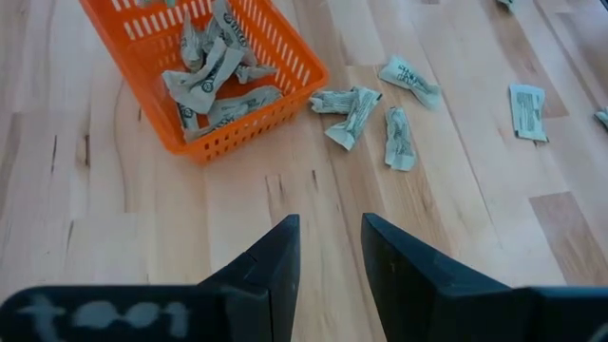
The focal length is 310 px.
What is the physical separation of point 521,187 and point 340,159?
0.16 m

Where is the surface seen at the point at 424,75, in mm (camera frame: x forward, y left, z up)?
(296, -114, 96)

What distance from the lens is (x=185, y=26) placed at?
0.25 m

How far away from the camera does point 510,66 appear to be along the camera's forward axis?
319 mm

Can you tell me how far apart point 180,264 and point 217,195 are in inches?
2.05

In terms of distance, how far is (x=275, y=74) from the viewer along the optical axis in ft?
0.83

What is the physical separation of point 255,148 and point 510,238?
0.708 ft

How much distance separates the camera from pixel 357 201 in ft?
0.78

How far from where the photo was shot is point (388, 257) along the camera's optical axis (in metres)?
0.08

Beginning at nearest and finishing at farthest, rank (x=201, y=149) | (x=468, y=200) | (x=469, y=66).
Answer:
(x=201, y=149), (x=468, y=200), (x=469, y=66)

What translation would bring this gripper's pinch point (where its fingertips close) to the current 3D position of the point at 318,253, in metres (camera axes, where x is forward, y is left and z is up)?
(0.108, 0.001, -0.036)

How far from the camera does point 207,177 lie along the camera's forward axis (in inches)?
8.87

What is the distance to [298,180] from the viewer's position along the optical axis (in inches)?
9.28

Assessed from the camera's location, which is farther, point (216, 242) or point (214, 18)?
point (214, 18)

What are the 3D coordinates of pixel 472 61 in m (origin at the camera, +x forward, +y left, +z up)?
(0.313, -0.171, 0.116)

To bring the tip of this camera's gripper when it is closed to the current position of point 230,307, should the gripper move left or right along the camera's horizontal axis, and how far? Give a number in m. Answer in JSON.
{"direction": "left", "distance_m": 0.019}

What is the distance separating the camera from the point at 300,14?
0.30 meters

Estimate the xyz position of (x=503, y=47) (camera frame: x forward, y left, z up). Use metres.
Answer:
(0.328, -0.212, 0.136)

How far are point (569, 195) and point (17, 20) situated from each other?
1.613 ft

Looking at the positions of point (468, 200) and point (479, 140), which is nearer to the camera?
point (468, 200)

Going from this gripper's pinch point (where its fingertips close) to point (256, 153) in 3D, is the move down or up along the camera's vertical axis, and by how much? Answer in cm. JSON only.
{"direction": "up", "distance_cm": 3.5}

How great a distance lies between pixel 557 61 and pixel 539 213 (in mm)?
191

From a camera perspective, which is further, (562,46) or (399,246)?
(562,46)

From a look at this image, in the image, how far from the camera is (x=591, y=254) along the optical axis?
250 millimetres

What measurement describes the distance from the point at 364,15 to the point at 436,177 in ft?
0.60

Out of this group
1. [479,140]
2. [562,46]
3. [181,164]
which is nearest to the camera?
[181,164]

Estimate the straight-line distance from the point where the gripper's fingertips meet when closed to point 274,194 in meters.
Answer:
0.12
